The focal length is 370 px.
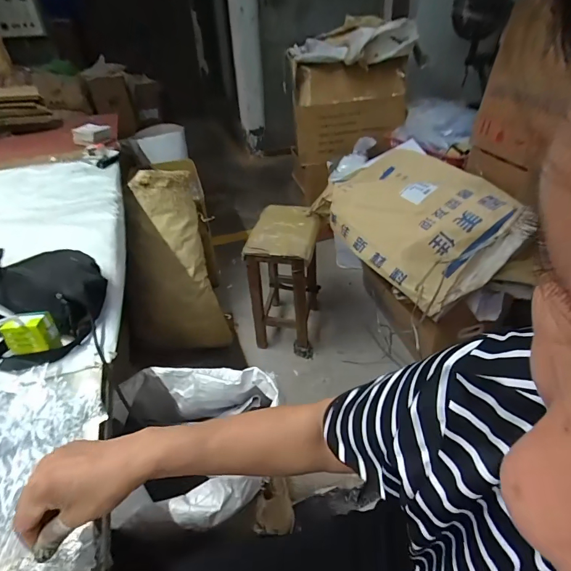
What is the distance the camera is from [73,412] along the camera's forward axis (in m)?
0.486

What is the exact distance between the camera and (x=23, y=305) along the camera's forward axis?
62.2 cm

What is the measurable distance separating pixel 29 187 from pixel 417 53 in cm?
212.0

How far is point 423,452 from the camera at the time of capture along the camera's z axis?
272 millimetres

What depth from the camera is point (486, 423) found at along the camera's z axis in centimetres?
23.1

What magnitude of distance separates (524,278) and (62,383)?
1.171 m

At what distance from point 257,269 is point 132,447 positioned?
3.346 ft

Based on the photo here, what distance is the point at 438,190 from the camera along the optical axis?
121.8cm

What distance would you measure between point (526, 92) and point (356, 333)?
121.0 cm

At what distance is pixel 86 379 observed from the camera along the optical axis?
0.533 metres

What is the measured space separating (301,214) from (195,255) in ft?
1.552

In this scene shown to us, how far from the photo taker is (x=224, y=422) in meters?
0.392

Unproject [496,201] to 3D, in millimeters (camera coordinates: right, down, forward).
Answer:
(646, -256, 1134)

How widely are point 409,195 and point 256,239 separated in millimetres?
546

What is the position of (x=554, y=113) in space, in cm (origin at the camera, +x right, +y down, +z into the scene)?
(87.5, -55.8, 120.3)

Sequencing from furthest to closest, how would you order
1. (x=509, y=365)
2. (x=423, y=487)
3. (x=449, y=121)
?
(x=449, y=121)
(x=423, y=487)
(x=509, y=365)

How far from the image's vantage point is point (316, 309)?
1.865 meters

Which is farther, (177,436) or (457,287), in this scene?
(457,287)

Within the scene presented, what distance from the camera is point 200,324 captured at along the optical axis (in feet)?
5.097

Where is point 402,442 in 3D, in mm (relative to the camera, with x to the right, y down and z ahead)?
(88, 118, 277)

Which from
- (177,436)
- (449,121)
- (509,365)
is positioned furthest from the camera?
(449,121)

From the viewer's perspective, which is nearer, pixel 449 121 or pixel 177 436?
pixel 177 436

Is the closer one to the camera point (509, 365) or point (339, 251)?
point (509, 365)
